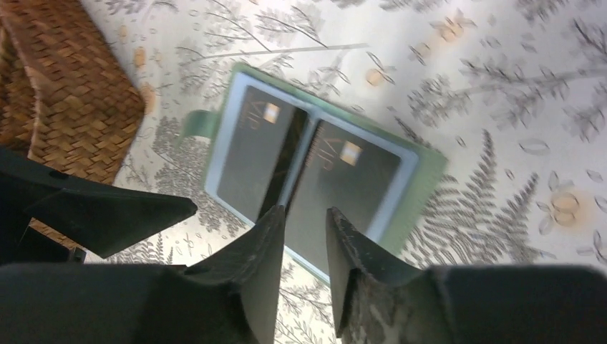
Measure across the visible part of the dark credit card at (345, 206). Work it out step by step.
True span ~ 5.1 cm
Edge pixels: (297, 183), (372, 219)
Span in the image = sqrt((372 - 297)**2 + (219 - 183)**2) = 83 px
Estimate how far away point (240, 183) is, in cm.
21.9
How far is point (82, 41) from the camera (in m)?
0.29
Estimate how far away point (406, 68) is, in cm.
16.1
